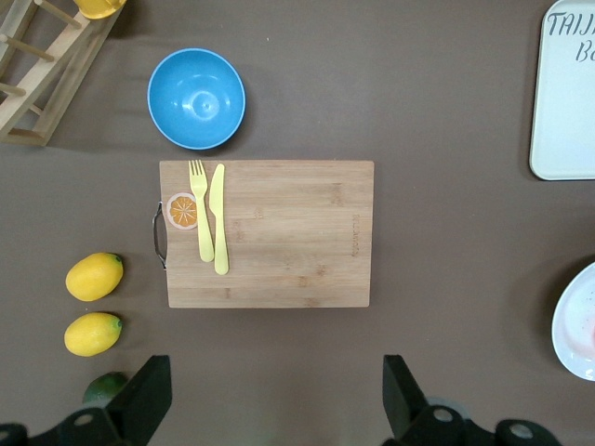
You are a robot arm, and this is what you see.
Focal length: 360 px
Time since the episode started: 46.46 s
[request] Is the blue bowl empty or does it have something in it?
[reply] The blue bowl is empty.
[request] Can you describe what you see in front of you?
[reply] I see a grey tabletop from above with a wooden cutting board holding yellow cutlery and a citrus slice, surrounded by a blue bowl, lemons, a dark green fruit, a wooden rack, a white tray and a white dish, with two black gripper fingers at the bottom.
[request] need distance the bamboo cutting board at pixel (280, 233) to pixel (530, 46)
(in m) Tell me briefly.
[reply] That's roughly 0.475 metres.
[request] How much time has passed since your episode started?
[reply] 46.46 s have passed since the episode started.
